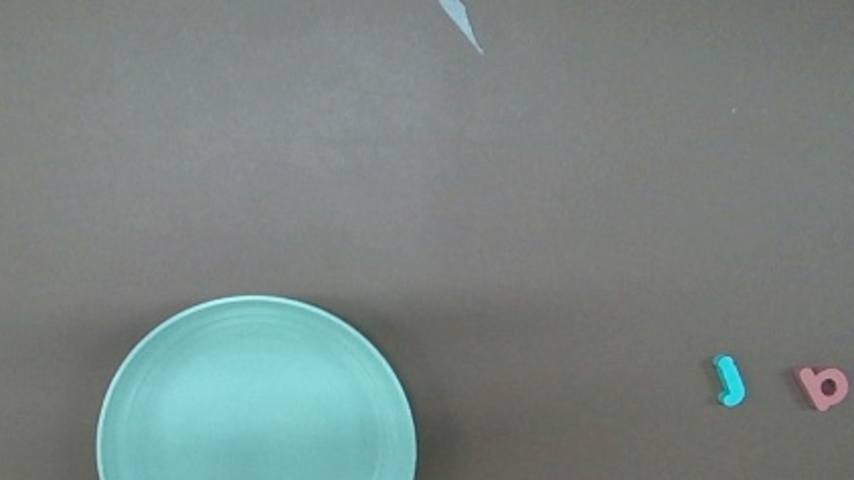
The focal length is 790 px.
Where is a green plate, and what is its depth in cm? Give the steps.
Location: (258, 436)
Edges: (98, 448), (415, 448)
Span in pixels = 415 - 98 = 317 px
Real span ~ 19.7 cm
Depth = focal length * real span / span in pixels = 790 * 19.7 / 317 = 49.1 cm
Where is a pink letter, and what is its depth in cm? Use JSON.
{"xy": [824, 385], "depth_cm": 50.3}
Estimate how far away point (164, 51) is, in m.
0.472
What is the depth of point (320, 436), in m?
0.505
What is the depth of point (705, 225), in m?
0.488
